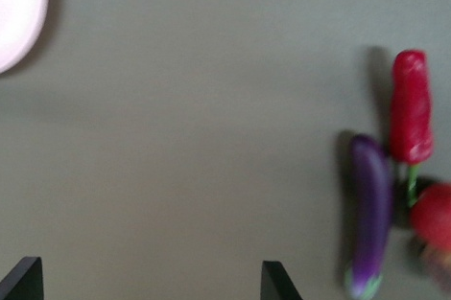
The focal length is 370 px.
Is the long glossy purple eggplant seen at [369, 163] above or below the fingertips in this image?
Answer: above
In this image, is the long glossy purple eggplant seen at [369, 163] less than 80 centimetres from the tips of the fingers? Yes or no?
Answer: yes
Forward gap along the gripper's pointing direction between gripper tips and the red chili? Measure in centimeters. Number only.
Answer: 21.6
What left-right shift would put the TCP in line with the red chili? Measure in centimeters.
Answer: right: 24.6
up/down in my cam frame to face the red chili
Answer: up
